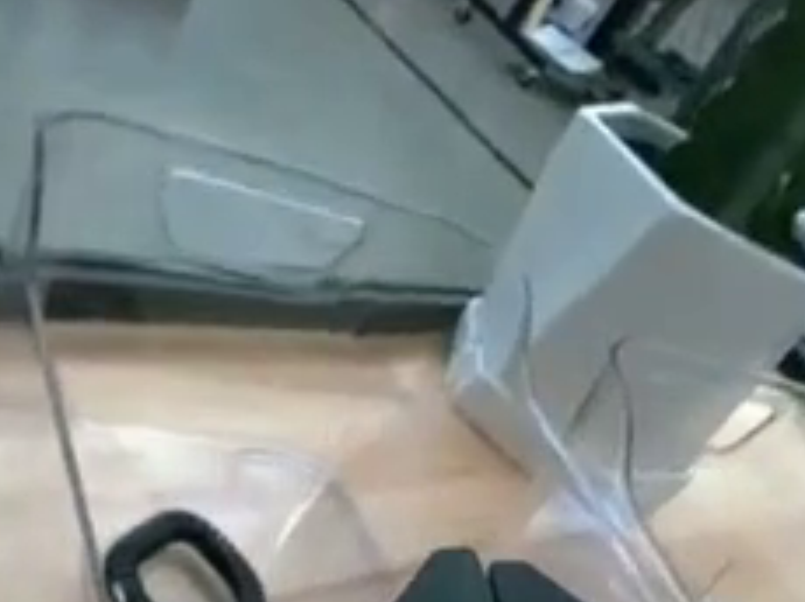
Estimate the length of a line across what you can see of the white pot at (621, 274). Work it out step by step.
Actual size ≈ 11.7 cm
Edges: (538, 469), (699, 215)
Size in pixels = sqrt((699 - 538)^2 + (469 - 215)^2) = 301 px
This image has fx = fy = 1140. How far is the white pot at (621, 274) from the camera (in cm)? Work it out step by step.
Distance = focal length * actual size / size in pixels = 1140 * 11.7 / 301 = 44.3 cm
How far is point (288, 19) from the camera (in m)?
3.21
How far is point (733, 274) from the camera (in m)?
0.45
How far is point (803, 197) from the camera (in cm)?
46.2
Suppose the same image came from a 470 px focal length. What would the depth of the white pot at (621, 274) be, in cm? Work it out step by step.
Distance = focal length * actual size / size in pixels = 470 * 11.7 / 301 = 18.3 cm
